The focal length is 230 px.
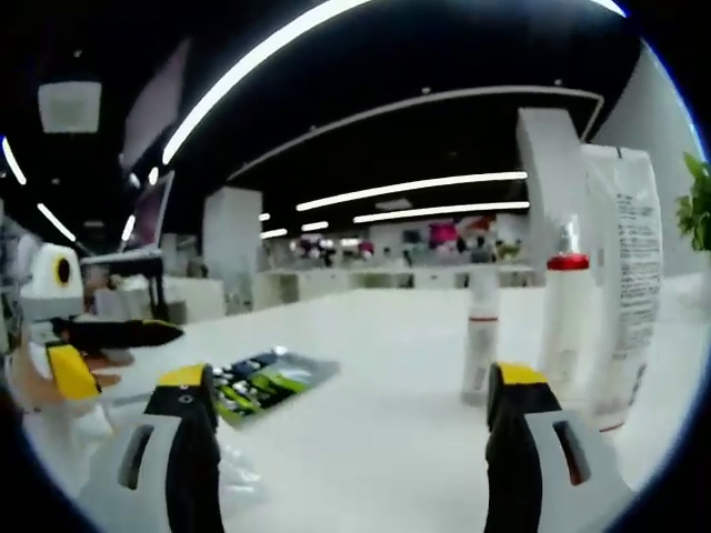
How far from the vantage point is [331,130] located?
2.828 metres

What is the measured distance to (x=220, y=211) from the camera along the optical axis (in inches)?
146.16

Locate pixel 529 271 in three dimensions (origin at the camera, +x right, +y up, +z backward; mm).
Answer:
(1863, -64, -2002)

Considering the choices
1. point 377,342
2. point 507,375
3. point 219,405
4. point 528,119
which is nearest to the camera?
point 507,375

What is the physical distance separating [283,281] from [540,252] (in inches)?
131.13

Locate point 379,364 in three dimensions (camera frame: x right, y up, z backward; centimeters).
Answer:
(3.3, -12.9, -28.6)

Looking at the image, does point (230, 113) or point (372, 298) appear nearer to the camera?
point (372, 298)

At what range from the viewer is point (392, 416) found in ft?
0.569

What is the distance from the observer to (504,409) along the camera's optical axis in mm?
62

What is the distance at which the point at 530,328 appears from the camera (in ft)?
1.070

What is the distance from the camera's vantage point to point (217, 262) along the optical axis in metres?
3.544

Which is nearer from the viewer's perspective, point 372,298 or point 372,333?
point 372,333

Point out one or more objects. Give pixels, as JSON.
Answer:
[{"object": "white tube", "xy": [620, 300]}]

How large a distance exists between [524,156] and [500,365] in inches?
125.49

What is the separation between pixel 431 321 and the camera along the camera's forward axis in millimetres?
459

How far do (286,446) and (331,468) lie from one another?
41mm

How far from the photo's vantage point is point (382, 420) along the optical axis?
0.170m

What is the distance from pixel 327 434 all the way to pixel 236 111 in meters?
3.366
